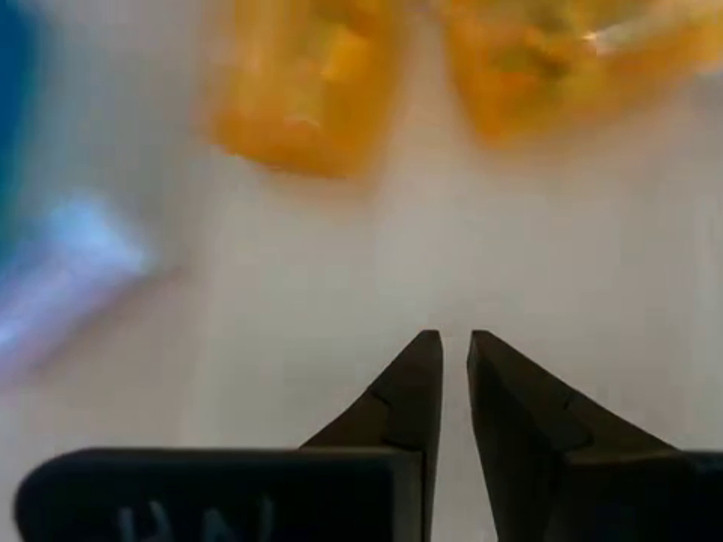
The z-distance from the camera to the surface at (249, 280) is 14.0 centimetres.
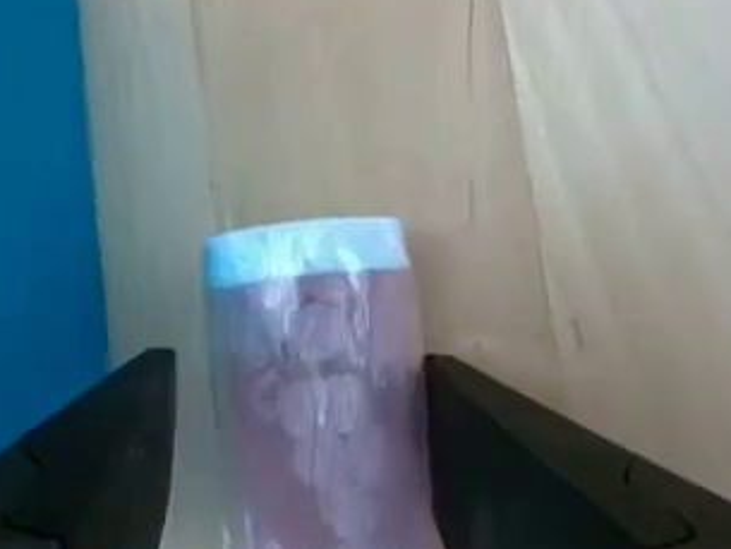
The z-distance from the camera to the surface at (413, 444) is 10.0 centimetres.
